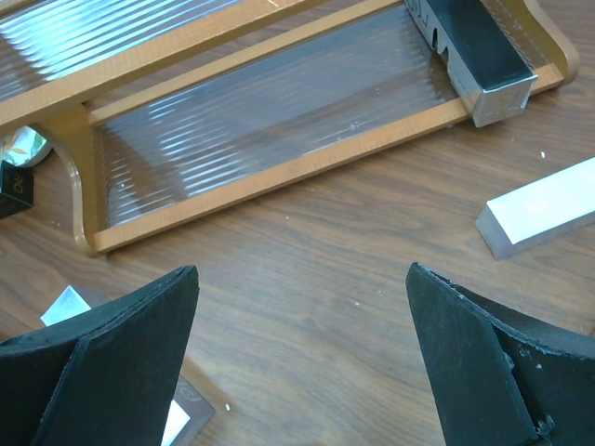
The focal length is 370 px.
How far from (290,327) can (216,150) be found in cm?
20.7

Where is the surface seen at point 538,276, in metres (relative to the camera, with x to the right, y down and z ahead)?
(0.188, 0.038, 0.290)

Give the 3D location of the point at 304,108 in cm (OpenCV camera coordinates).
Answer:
(-0.1, -13.0, 39.4)

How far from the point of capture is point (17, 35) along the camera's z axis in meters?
0.294

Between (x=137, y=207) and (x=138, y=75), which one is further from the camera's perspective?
(x=137, y=207)

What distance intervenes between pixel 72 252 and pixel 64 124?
0.135m

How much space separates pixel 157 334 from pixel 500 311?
9.7 cm

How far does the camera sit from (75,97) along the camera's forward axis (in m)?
0.247

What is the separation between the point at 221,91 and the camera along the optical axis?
42.6cm

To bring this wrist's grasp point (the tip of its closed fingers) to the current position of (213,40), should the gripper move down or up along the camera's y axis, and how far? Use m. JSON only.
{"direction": "up", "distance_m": 0.143}

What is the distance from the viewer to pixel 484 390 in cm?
8.5

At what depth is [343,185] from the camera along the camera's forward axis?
355 millimetres

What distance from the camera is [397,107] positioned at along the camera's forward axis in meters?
0.371

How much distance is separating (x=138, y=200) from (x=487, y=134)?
360 mm

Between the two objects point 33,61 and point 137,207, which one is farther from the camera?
point 137,207

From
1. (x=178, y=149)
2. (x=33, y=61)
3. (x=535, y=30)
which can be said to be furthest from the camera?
(x=178, y=149)

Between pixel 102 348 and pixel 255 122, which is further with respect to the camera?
pixel 255 122

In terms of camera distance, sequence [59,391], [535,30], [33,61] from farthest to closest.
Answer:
[535,30] > [33,61] > [59,391]

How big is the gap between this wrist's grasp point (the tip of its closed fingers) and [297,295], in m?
0.181

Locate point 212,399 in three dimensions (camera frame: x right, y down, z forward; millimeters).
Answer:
(-78, 145, 308)

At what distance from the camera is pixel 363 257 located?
32.5 cm

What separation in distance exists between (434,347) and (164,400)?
8.8 centimetres

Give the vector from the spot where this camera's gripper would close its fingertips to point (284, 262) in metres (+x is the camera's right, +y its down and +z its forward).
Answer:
(-0.017, 0.013, 0.189)

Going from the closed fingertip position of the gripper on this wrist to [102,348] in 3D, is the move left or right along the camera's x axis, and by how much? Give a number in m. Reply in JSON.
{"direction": "left", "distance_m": 0.043}

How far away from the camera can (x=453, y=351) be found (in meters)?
0.104

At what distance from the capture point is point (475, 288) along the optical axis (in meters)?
0.297

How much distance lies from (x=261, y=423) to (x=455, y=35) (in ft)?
1.183
